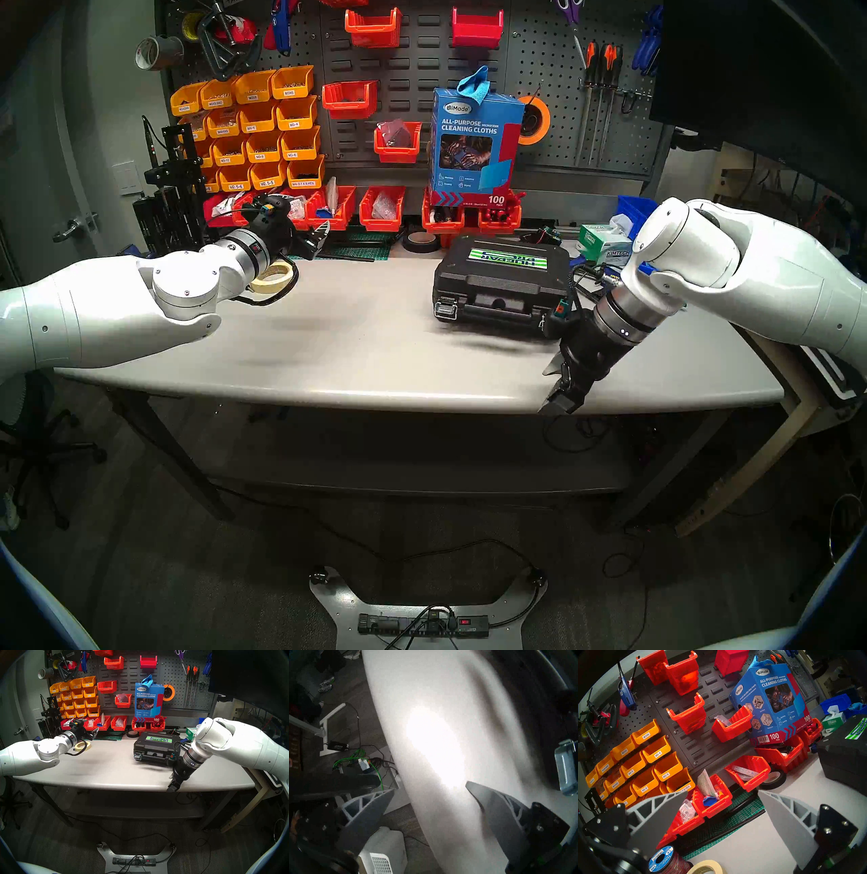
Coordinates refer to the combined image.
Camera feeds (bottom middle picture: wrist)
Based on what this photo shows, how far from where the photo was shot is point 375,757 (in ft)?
3.200

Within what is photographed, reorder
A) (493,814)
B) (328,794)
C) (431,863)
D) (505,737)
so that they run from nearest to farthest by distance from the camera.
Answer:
(493,814), (505,737), (328,794), (431,863)

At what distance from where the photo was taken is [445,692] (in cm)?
12.3

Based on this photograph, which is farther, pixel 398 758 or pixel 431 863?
pixel 431 863

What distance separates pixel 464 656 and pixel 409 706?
0.114 metres

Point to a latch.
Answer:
(566, 767)

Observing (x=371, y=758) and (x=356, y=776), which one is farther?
(x=371, y=758)

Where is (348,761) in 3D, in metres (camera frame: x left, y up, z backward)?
(0.760, -0.007, -0.931)

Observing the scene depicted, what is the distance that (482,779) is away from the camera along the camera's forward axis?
10.7 cm

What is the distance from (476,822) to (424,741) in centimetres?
9.8

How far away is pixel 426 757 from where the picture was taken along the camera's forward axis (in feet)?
0.372

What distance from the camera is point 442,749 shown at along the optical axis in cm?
11.3

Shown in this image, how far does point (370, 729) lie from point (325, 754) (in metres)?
0.663

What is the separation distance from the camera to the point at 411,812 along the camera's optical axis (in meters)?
0.934

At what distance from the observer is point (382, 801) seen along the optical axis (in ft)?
0.289

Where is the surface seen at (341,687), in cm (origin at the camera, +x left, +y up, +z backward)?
(126.4, 102.7, -123.5)

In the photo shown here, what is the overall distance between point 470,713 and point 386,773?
874mm

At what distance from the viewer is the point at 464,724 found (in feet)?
0.379
